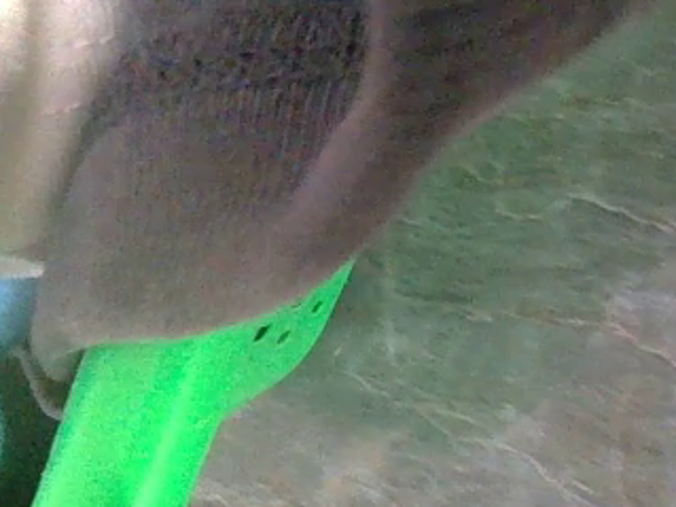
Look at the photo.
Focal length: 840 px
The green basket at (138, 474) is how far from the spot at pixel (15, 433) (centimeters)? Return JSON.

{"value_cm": 3.2}

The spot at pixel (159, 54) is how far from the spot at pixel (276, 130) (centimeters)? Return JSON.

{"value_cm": 1.2}

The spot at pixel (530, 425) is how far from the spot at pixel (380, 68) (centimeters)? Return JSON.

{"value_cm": 10.4}

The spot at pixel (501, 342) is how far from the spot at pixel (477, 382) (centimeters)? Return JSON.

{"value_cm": 1.0}

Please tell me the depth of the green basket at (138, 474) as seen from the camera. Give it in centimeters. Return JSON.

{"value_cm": 8.2}

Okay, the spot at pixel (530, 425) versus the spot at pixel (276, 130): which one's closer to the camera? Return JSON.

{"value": "spot at pixel (276, 130)"}

